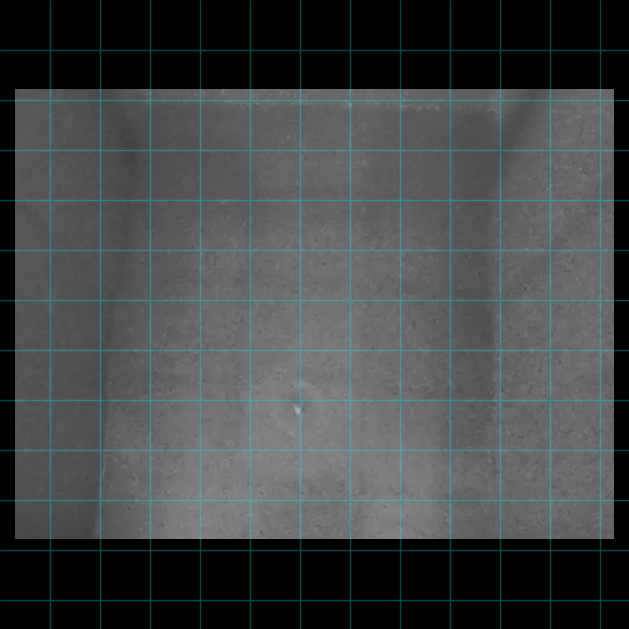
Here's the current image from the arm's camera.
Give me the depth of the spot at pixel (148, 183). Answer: The spot at pixel (148, 183) sits about 9 inches away.
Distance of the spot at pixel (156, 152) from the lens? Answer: Close to 9 inches.
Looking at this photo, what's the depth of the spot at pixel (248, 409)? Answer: Roughly 8 inches.
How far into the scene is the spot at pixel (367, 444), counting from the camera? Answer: I'd estimate 8 inches.
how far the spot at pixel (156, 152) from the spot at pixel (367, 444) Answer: 5 inches
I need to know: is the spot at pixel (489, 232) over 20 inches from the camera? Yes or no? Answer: no
